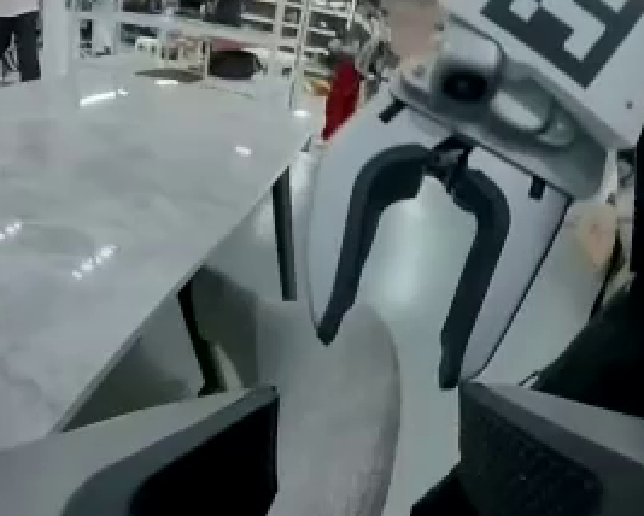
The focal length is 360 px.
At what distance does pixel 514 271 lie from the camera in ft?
0.454

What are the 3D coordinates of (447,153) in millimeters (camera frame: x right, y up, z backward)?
(54, 45, -147)

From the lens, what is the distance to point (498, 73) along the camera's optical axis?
0.114 m

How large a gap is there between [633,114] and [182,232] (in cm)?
35.1

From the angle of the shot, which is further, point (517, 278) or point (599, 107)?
point (517, 278)

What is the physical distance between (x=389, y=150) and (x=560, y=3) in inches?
3.60

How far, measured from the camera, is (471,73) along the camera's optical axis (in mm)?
115

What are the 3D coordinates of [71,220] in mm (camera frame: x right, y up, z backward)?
(-248, 31, -329)

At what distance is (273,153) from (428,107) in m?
0.434

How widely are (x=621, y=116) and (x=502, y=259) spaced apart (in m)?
0.074

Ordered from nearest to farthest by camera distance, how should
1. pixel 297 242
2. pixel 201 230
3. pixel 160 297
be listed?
pixel 160 297 → pixel 201 230 → pixel 297 242

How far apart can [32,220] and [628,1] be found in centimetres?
46.6

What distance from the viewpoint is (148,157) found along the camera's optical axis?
1.511ft

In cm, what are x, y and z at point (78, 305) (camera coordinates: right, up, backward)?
(-18.2, -3.8, -25.5)

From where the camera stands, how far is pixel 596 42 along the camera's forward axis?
3.81 inches

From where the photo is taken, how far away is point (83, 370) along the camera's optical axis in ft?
0.710

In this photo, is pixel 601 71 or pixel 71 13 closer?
pixel 601 71

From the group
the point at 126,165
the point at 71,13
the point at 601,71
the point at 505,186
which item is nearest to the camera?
the point at 601,71

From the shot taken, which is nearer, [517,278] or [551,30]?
[551,30]

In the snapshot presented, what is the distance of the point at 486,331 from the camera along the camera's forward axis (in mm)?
141

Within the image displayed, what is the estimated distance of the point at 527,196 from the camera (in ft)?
0.448

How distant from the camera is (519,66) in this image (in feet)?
0.359

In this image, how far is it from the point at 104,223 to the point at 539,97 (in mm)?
371
